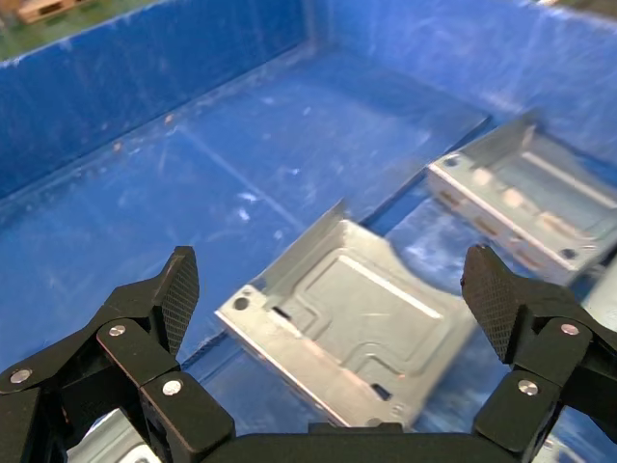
Give an estimate of the distance between point <83, 55> and point <208, 371>. Report lengths in mm. Answer in a sentence.

The distance of point <83, 55> from point <208, 371> is about 276 millimetres.

For this image, determine the depth of point <208, 371>. Report lengths in mm. Answer in a sentence.

The distance between the camera and point <208, 371> comes out to 228 millimetres.

Is point <426, 245> nearer the camera than point <83, 55> is?

Yes.

camera to point <100, 153> distance pls
Report lengths in mm. Answer in a sentence.

Point <100, 153> appears at a camera distance of 362 millimetres.

